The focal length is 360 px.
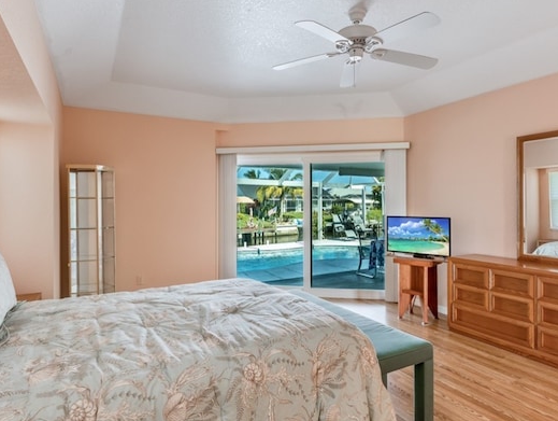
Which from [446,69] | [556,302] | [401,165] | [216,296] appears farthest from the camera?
[401,165]

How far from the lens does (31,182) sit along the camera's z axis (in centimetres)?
320

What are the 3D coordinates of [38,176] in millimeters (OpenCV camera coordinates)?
(-2100, -303, 3207)

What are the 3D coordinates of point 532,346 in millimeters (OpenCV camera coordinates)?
(2203, 1174, 3114)

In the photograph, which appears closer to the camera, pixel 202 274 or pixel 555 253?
pixel 555 253

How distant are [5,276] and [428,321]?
396 centimetres

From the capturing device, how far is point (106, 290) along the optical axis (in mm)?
4317

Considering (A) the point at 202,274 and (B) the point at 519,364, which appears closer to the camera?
(B) the point at 519,364

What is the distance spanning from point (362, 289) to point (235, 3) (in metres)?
4.04

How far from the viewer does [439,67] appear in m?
3.81

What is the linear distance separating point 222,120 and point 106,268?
2441 millimetres

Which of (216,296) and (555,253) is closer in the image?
(216,296)

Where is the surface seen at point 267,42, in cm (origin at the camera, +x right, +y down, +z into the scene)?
(-10, -150, 320)

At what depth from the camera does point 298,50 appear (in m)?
3.37

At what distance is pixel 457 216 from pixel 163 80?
3844mm

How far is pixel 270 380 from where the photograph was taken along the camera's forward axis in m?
1.63

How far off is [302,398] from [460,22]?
2.95 meters

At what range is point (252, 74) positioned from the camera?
13.2 ft

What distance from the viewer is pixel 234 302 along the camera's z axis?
7.74 ft

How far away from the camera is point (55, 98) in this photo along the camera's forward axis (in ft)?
11.3

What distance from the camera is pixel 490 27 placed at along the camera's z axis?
9.55 feet

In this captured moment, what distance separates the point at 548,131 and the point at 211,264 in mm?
4236

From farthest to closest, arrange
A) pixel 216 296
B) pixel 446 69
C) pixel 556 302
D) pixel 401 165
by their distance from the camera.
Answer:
pixel 401 165, pixel 446 69, pixel 556 302, pixel 216 296
